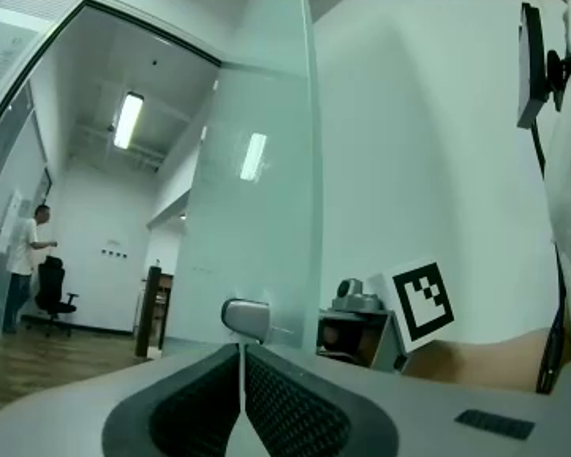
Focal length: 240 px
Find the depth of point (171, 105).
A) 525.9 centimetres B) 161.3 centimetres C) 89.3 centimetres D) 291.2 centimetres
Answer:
D
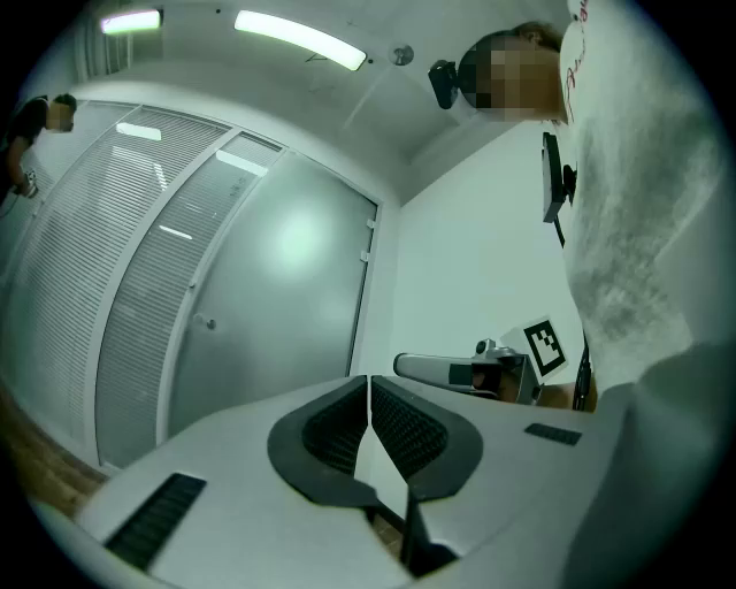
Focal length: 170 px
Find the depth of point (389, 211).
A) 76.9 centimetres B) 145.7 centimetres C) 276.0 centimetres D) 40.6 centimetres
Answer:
B
